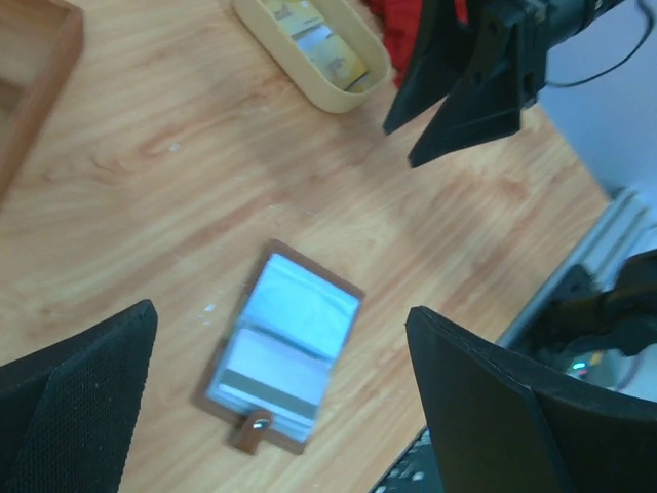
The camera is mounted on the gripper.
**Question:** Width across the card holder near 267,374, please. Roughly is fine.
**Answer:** Approximately 0.10 meters.

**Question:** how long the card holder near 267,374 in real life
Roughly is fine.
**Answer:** Looks like 0.17 meters.

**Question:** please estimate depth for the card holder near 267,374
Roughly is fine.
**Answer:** Roughly 0.37 meters.

